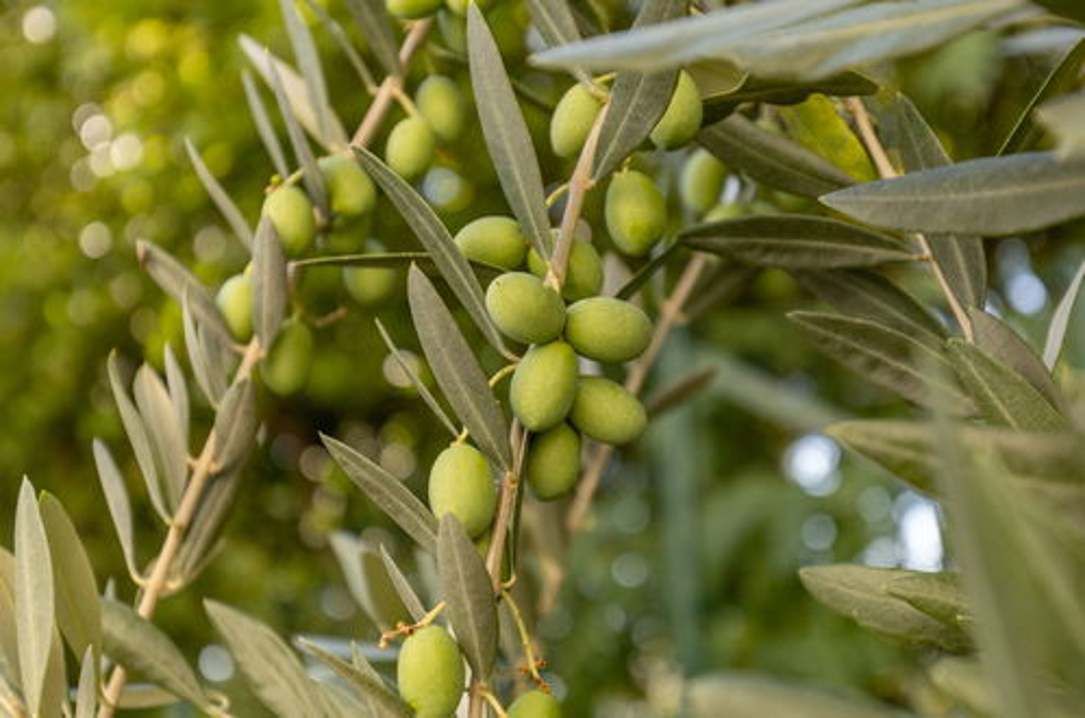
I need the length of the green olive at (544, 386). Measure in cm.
2.0
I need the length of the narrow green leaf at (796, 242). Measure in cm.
5.9
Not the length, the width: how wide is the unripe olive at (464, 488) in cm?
1.5
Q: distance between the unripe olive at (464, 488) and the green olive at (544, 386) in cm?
2.9
